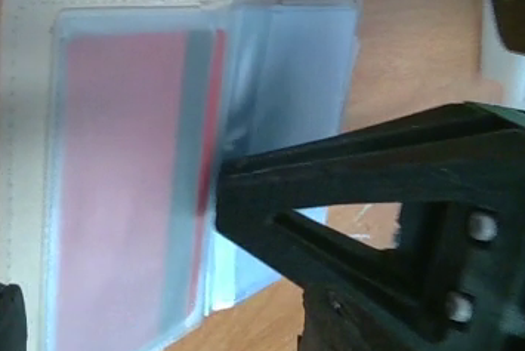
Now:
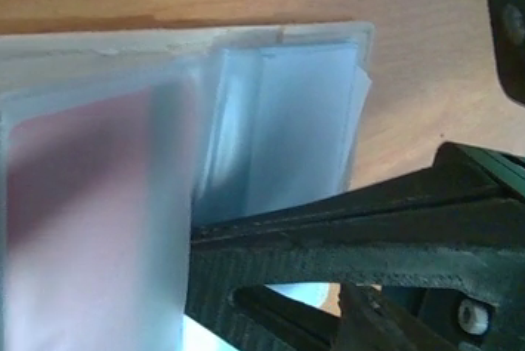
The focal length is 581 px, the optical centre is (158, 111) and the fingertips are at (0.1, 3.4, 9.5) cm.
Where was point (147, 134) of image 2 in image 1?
[178, 69]
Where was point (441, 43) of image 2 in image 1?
[411, 24]
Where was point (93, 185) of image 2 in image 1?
[133, 105]
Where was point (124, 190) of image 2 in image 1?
[161, 116]
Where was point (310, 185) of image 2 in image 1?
[314, 128]
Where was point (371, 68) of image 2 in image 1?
[359, 35]
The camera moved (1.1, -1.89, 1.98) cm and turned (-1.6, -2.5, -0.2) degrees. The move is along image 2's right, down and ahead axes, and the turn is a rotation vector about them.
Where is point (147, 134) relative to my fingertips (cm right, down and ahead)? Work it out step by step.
Match in image 1: (178, 69)
Lens distortion: small
With the camera's turn undone = (178, 69) rotated by (1.6, 2.5, 0.2) degrees = (204, 53)
Parallax in y = 53 − 134 = -81 px
Pixels from centre = 53 − 111 = -58 px
Depth = (focal length × move down − pixels from centre × move ahead) / parallax = (581 × (-1.89) − (-58) × 1.98) / (-81) = (-1098.09 − (-114.84)) / (-81) = -983.25 / (-81) = 12.1 cm
Right of the camera = (x − centre x) × depth / focal length = (147 − 158) × 12.1 / 581 = -0.2 cm
Down from the camera = (y − centre y) × depth / focal length = (134 − 111) × 12.1 / 581 = 0.5 cm
Offset = (right, down, depth) − fingertips = (-0.2, 0.5, 12.1) − (0.1, 3.4, 9.5) = (-0.3, -2.9, 2.6) cm
Between the fingers? no
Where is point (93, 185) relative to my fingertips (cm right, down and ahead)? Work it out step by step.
Match in image 1: (133, 105)
Lens distortion: small
With the camera's turn undone = (133, 105) rotated by (1.6, 2.5, 0.2) degrees = (158, 89)
Parallax in y = 89 − 185 = -96 px
Pixels from centre = 89 − 111 = -22 px
Depth = (focal length × move down − pixels from centre × move ahead) / parallax = (581 × (-1.89) − (-22) × 1.98) / (-96) = (-1098.09 − (-43.56)) / (-96) = -1054.53 / (-96) = 11.0 cm
Right of the camera = (x − centre x) × depth / focal length = (93 − 158) × 11.0 / 581 = -1.2 cm
Down from the camera = (y − centre y) × depth / focal length = (185 − 111) × 11.0 / 581 = 1.4 cm
Offset = (right, down, depth) − fingertips = (-1.2, 1.4, 11.0) − (0.1, 3.4, 9.5) = (-1.3, -2.0, 1.5) cm
Between the fingers? no
